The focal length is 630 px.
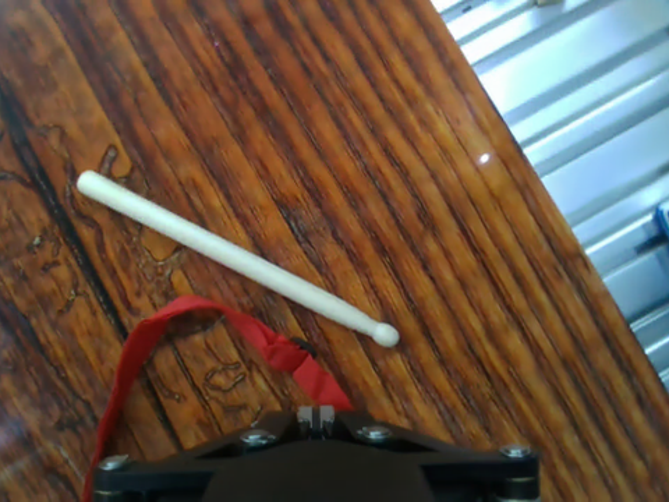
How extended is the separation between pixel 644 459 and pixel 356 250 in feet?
0.79

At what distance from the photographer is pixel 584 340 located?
1.394 feet

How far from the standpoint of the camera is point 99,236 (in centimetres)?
40.3

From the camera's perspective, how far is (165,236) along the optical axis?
0.41 m

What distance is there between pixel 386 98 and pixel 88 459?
303mm

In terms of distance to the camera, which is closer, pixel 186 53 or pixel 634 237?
pixel 186 53

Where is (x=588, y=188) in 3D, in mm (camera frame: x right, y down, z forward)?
(170, -42, 424)

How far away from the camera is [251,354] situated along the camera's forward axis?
411 mm

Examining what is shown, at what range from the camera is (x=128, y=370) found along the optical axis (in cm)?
39.7

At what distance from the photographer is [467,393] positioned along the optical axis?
1.380 ft

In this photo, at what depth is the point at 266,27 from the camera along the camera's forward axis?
404 millimetres

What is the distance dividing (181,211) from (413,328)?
0.17 meters

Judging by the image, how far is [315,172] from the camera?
1.344ft

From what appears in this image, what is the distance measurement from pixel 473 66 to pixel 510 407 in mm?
228

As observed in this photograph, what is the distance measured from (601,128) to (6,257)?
1.301 feet

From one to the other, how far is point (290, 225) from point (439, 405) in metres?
0.15

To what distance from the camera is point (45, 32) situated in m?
0.40

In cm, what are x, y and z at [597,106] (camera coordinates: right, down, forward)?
(17.5, -9.6, 42.3)

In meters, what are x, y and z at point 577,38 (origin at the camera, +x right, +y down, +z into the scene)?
(0.161, -0.141, 0.420)
